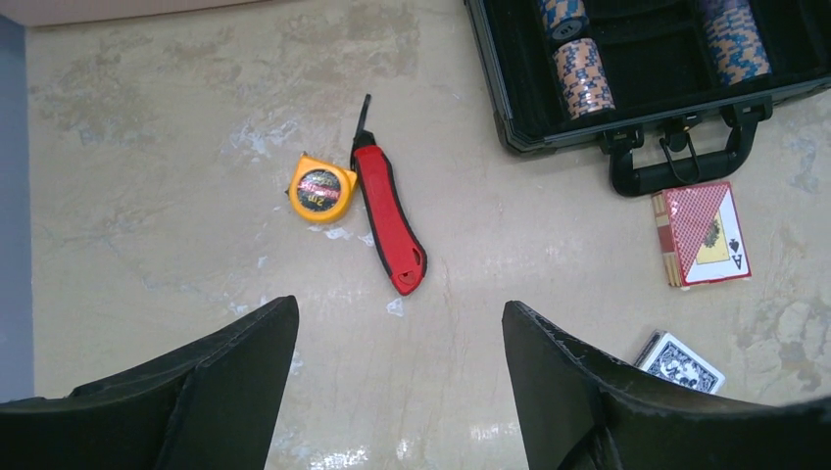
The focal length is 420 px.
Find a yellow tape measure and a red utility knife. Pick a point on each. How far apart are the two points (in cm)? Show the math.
Yellow tape measure: at (321, 188), depth ≈ 38.6 cm
Red utility knife: at (402, 254), depth ≈ 38.0 cm
Difference across the image ≈ 9.5 cm
Depth difference = 38.6 − 38.0 = 0.6 cm
Distance = √(difference across the image² + depth difference²) = √(9.5² + 0.6²) = 9.5 cm
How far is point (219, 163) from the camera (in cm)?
40.9
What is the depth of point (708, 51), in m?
0.401
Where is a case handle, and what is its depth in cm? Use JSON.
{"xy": [708, 166], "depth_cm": 39.2}
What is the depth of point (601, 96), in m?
0.370
